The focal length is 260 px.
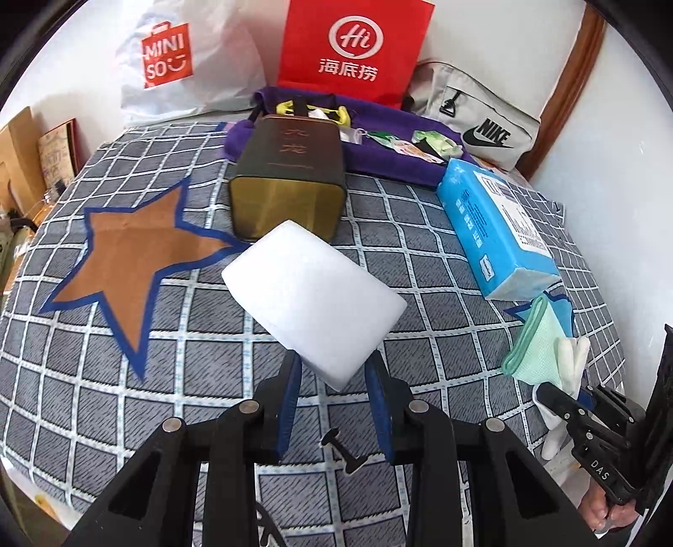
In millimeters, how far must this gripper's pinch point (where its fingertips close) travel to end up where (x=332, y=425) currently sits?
41

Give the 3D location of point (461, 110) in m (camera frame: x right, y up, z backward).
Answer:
(0.246, 0.348, -0.356)

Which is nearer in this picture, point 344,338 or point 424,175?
point 344,338

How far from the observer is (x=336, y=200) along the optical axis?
164mm

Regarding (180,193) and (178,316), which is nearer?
(178,316)

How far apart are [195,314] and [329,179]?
122 millimetres

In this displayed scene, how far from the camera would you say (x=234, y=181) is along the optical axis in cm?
14.6

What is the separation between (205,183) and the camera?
0.703ft

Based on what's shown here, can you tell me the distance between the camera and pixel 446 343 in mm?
178

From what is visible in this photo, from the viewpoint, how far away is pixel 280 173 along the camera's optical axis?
0.485 feet

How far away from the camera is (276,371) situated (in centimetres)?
14.3

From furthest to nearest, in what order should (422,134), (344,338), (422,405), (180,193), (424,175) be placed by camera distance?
(422,134), (424,175), (180,193), (344,338), (422,405)

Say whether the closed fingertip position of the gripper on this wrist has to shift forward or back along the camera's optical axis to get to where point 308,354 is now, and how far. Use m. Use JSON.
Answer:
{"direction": "back", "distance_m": 0.025}

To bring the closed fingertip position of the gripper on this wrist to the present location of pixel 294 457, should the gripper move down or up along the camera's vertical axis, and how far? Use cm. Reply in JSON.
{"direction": "down", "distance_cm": 5.5}

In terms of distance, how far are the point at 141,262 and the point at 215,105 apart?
291 millimetres

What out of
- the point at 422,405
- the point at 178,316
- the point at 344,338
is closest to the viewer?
the point at 422,405

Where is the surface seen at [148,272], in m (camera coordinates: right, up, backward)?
(-0.136, 0.015, -0.156)

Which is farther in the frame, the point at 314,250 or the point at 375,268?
the point at 375,268

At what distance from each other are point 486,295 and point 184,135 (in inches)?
16.07

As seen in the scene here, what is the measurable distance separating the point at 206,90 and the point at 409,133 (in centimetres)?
33.8

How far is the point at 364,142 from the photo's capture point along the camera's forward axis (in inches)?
12.34

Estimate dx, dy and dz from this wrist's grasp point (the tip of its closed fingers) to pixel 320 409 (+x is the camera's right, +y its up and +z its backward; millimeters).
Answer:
(-7, -32, -7)

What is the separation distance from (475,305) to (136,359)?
26.5 centimetres

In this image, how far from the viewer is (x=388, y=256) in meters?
0.21

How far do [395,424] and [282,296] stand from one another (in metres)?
0.07

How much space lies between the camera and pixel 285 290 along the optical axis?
11.3 centimetres

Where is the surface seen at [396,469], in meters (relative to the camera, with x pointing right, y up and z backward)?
(0.038, -0.106, -0.125)
